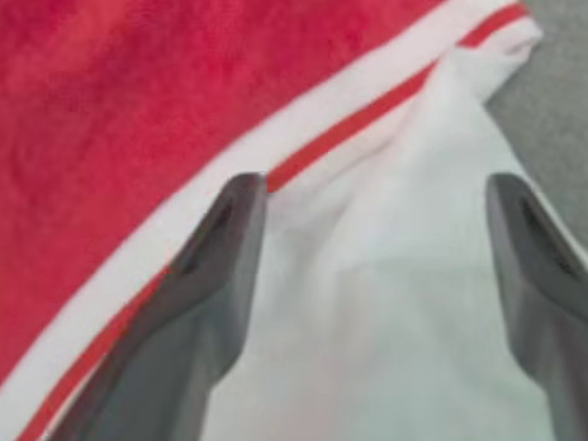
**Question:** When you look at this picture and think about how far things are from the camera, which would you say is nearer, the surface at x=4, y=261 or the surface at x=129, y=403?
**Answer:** surface at x=129, y=403

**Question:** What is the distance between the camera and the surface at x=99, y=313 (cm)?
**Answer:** 13.6

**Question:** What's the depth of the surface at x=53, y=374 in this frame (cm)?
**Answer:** 13.8

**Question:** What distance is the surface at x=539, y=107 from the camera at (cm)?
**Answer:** 13.2

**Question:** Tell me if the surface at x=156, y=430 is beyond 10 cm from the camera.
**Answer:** no

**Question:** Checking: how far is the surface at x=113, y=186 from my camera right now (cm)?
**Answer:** 13.8

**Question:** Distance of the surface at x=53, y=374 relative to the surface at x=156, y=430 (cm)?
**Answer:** 7.4

